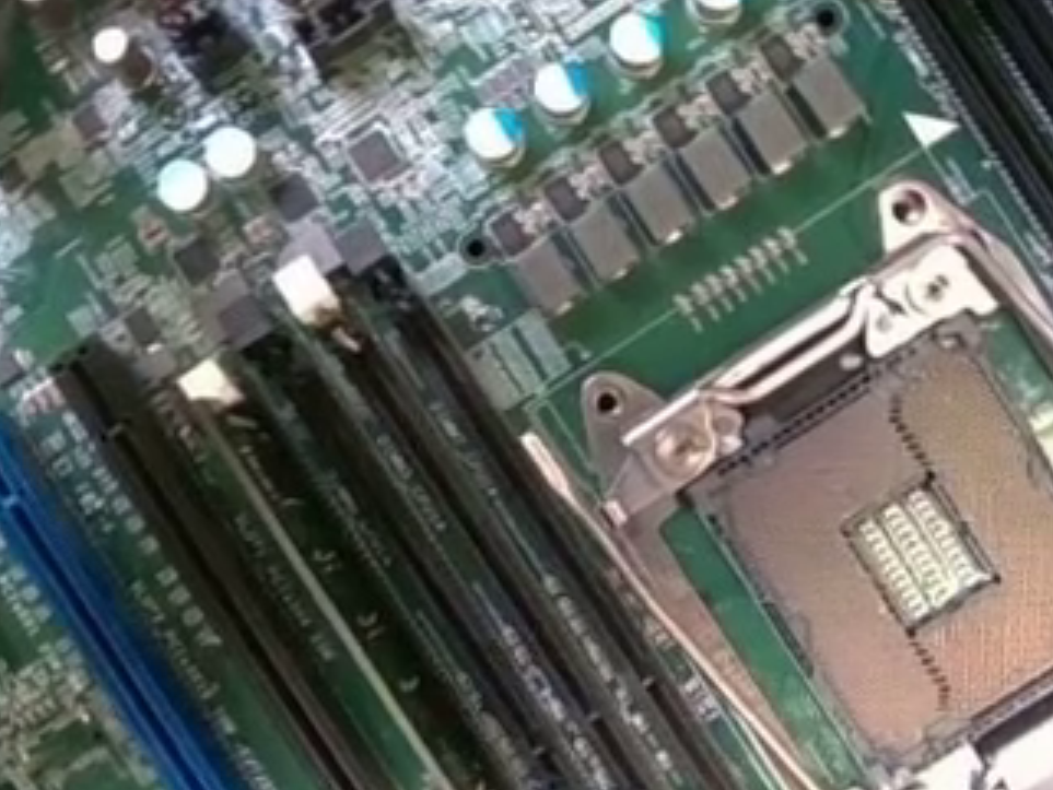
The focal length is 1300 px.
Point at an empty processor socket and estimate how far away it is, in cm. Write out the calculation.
Pixel: (933, 545)
Edges: (819, 401), (1020, 709)
Span in the image = √((1020 − 819)² + (709 − 401)²) = 368 px
Real span ≈ 5.9 cm
Depth = focal length × real span ÷ span in the image = 1300 × 5.9 ÷ 368 = 20.8 cm
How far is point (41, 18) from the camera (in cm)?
20.9
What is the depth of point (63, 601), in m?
0.204
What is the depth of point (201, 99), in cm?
21.1
